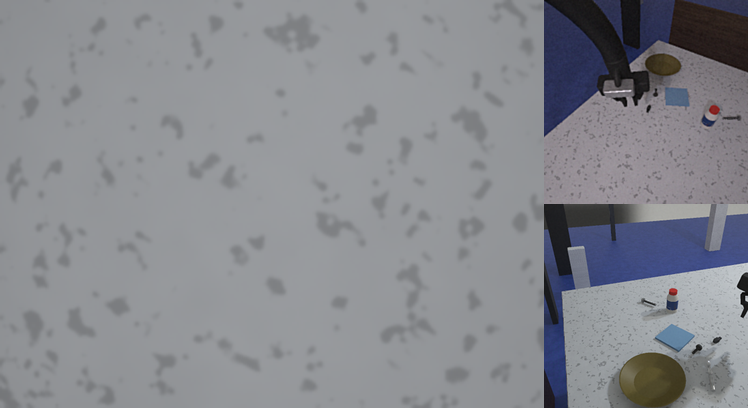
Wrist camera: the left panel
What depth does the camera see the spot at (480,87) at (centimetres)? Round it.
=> ~20 centimetres
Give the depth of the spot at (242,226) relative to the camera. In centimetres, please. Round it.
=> ~21 centimetres
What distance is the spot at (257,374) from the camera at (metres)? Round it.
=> ~0.21 metres
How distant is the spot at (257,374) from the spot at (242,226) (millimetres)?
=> ~57 millimetres
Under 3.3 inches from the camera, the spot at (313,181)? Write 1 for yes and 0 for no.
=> 0
